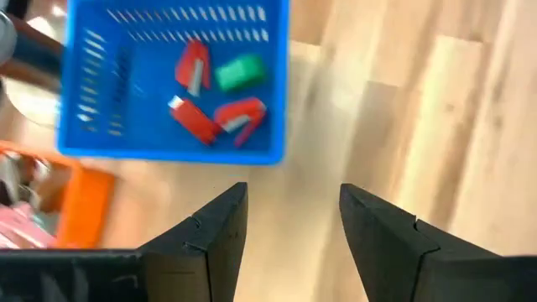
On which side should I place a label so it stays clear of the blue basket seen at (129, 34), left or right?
right
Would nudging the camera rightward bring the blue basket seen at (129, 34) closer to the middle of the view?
no
